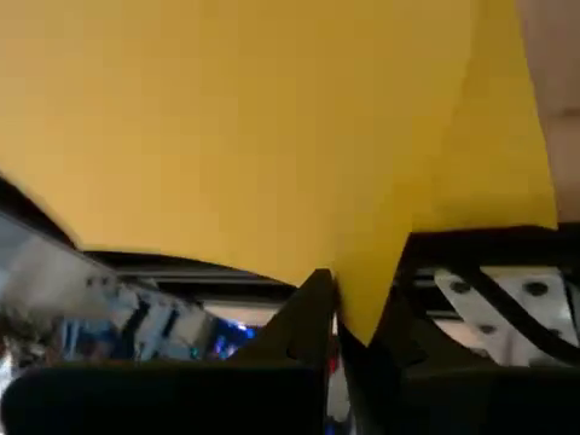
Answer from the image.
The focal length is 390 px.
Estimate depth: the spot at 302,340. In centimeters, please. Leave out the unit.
6.5

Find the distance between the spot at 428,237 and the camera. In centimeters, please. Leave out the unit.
19.5

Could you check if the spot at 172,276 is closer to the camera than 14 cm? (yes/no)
no

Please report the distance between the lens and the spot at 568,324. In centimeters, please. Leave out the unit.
18.8

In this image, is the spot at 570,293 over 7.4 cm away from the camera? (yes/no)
yes

